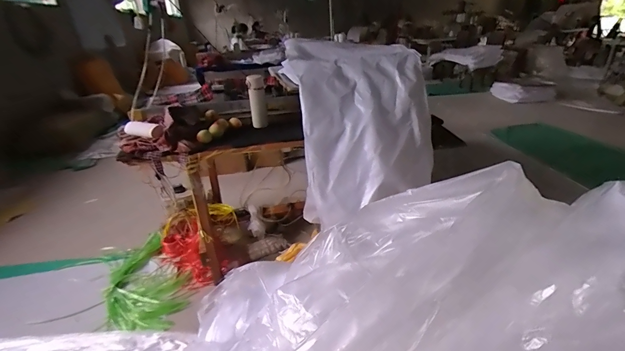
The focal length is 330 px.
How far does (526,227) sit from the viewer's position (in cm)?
24.6

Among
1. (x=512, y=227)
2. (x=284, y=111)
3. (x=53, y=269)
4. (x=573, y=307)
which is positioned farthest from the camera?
(x=53, y=269)

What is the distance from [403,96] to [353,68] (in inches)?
9.80

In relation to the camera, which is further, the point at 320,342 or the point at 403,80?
the point at 403,80

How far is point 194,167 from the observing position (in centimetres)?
141.8

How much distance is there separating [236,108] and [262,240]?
833 mm

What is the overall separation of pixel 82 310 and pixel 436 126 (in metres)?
1.89

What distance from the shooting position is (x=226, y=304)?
0.72 m

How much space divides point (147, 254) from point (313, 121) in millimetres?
1370

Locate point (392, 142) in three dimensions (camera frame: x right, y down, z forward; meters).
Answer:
(0.316, -0.131, 1.300)

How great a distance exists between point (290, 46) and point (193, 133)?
997 mm

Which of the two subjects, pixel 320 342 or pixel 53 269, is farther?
pixel 53 269

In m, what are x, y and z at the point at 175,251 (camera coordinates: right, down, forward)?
(-0.788, 0.436, 1.898)

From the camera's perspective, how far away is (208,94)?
5.681 ft

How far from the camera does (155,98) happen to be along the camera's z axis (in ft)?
5.71

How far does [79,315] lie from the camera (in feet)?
5.21

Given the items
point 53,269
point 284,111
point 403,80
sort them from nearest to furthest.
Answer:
point 403,80
point 284,111
point 53,269

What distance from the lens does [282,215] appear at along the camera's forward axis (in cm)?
198.3

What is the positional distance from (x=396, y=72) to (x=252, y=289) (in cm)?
108.6

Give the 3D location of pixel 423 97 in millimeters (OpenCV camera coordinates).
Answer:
(469, -328, 1393)

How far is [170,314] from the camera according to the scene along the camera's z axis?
5.111ft

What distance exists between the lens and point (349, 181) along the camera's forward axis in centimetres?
132.9

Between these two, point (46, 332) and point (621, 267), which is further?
point (46, 332)
